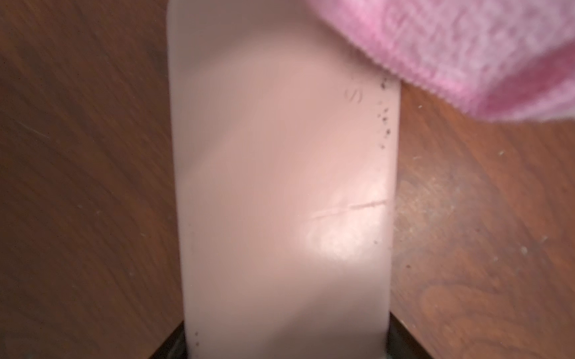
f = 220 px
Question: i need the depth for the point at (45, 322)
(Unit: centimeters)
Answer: ~10.6cm

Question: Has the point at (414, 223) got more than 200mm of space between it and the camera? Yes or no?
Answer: No

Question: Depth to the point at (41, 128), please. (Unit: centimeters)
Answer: ~10.0cm

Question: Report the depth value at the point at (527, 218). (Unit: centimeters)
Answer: ~10.0cm

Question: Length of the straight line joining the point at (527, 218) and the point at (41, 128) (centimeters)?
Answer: ~22.2cm

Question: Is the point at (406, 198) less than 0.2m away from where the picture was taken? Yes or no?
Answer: Yes

